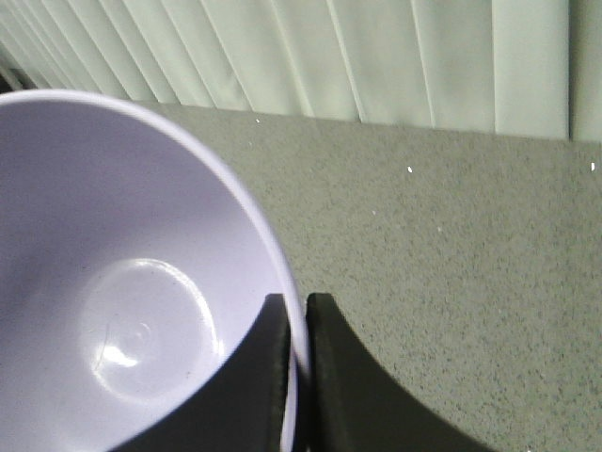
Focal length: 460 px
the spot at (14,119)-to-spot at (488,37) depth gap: 0.47 meters.
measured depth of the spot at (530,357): 0.42 meters.
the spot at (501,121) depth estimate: 0.65 meters.
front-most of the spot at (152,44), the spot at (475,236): The spot at (475,236).
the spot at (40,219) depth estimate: 0.16 meters.
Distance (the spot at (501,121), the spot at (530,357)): 0.35 meters.
